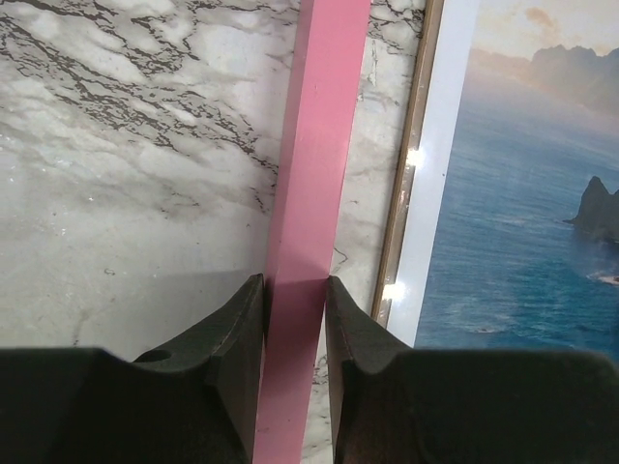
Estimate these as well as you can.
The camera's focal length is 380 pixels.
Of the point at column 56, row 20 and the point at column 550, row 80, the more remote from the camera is the point at column 550, row 80.
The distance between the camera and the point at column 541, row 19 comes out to 17.2 centimeters.
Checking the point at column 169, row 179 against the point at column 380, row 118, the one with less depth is the point at column 169, row 179.
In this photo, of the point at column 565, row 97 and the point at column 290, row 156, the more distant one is the point at column 565, row 97.
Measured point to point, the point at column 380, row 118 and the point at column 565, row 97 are 10.0 centimeters apart.
